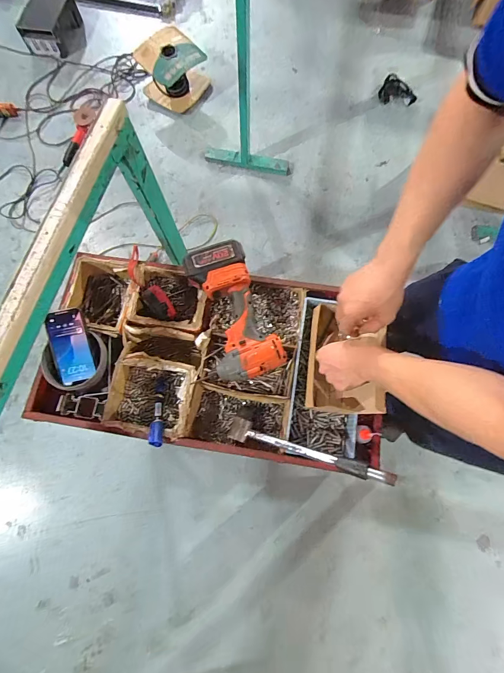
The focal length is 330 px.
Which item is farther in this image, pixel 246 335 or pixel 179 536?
pixel 179 536

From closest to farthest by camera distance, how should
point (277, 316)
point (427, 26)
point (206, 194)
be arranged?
point (277, 316), point (206, 194), point (427, 26)

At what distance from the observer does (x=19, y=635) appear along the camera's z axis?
107.2 cm

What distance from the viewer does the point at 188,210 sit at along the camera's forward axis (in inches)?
59.48

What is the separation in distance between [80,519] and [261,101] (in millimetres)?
1974

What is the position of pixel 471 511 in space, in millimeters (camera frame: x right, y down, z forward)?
(766, 610, 1152)

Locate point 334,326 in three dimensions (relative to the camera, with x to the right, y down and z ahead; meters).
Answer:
(0.163, -0.019, 0.654)

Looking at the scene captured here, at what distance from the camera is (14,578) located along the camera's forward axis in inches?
44.48

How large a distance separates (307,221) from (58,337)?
3.883ft

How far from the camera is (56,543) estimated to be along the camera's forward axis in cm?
114.6

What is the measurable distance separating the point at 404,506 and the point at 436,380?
39.32 inches

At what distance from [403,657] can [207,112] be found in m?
2.38

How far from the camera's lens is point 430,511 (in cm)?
116.2

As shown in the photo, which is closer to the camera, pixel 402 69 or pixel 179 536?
pixel 179 536

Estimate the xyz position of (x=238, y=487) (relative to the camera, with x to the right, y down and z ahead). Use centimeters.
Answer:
(-4.8, 54.7, 119.5)

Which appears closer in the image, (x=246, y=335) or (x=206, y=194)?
(x=246, y=335)

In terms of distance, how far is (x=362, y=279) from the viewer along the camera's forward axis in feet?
1.58

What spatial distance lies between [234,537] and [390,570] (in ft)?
1.79

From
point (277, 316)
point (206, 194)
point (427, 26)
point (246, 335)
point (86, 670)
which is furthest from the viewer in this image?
point (427, 26)

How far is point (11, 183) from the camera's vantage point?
1.57 metres

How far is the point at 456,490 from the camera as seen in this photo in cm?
116.8

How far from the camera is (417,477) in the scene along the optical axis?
1185mm

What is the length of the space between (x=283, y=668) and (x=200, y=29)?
287.3 centimetres
